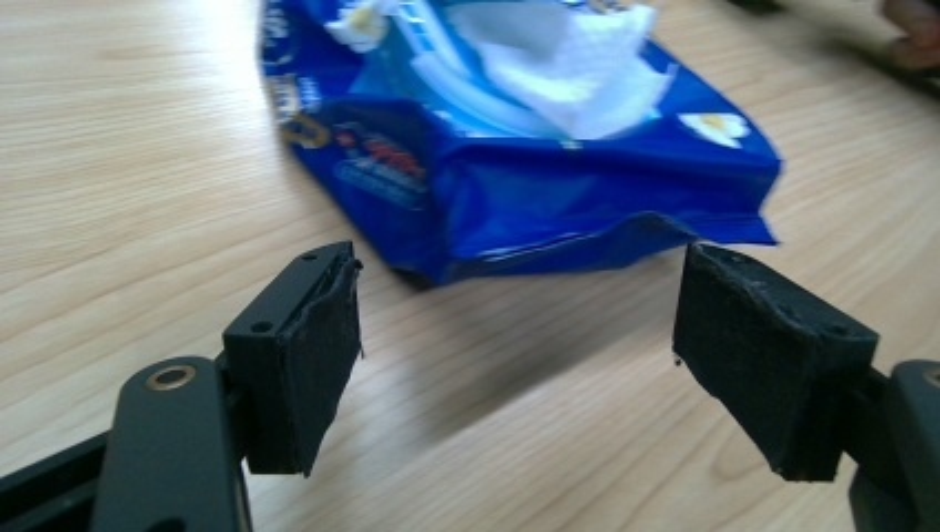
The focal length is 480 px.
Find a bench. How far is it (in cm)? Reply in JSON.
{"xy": [134, 134], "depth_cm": 15.7}
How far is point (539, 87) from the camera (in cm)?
13.6
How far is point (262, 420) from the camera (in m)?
0.068
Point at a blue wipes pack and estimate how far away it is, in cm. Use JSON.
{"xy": [533, 189], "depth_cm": 11.0}
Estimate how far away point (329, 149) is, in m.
0.148
